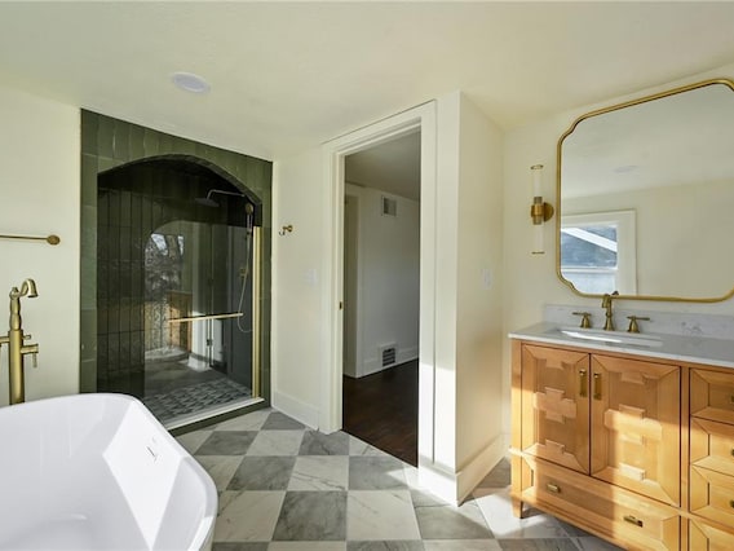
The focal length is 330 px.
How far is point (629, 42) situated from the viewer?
140 cm

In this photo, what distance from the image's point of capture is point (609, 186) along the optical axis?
1885mm

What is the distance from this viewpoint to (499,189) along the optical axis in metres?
2.24

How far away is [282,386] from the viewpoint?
9.46ft

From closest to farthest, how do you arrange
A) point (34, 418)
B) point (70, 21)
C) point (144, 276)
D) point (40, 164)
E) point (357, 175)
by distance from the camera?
1. point (70, 21)
2. point (34, 418)
3. point (40, 164)
4. point (144, 276)
5. point (357, 175)

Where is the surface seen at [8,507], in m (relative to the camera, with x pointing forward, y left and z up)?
(1.37, 1.52, -0.98)

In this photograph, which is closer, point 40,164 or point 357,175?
point 40,164

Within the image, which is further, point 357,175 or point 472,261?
point 357,175

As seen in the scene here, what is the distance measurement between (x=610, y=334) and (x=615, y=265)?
1.25 ft

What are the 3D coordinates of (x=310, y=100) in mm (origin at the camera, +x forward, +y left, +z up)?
(1871, 322, 994)

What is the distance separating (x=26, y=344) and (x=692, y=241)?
354 centimetres

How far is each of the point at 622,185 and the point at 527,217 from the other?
500mm

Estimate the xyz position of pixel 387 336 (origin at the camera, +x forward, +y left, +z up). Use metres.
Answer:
(4.15, -0.24, -0.77)

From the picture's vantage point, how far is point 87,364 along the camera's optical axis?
2.00 m

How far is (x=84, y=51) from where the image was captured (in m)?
1.45

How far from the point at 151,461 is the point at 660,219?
264 cm

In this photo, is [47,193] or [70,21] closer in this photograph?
[70,21]

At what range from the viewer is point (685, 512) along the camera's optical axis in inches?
50.4

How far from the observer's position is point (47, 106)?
1857mm

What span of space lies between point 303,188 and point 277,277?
824mm

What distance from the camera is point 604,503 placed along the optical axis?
1448mm

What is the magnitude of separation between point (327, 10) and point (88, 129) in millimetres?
1743

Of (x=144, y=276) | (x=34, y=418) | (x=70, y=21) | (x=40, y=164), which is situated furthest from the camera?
(x=144, y=276)
